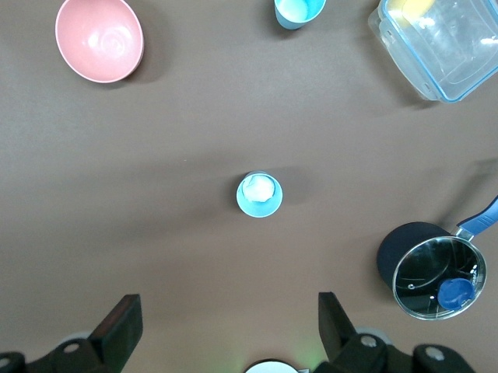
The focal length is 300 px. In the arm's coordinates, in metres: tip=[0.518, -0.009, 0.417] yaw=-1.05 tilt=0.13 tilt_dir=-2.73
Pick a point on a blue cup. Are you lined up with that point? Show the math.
Blue cup: at (257, 207)
Spot straight below the gripper: (245, 166)
Error right in the picture: about 0.020 m
Error up in the picture: about -0.069 m
Picture right, in the arm's axes = (cos(yaw), sin(yaw)) = (cos(-1.05), sin(-1.05)) = (0.498, -0.867)
Picture up, in the arm's axes = (-sin(yaw), cos(yaw)) = (0.867, 0.498)
Move = error right * picture right + error up * picture up = 0.020 * (0.498, -0.867) + (-0.069) * (0.867, 0.498) = (-0.050, -0.052) m
New position = tip + move = (0.518, -0.009) + (-0.050, -0.052) = (0.468, -0.061) m
Distance to move = sqrt((-0.050)^2 + (-0.052)^2) = 0.072 m
Lined up (within 0.02 m)? 0.072 >= 0.02, so no
